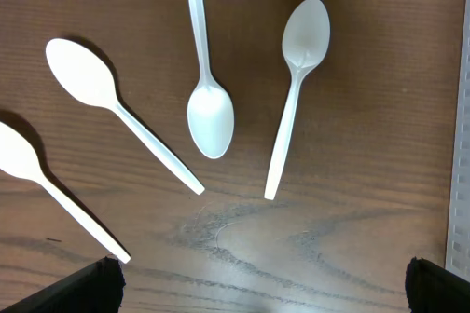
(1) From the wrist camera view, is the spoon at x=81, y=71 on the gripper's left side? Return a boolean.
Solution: true
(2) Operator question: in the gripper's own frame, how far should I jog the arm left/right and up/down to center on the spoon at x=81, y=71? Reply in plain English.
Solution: Go 146 mm left and 35 mm up.
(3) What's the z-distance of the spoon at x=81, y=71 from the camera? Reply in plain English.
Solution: 245 mm or so.
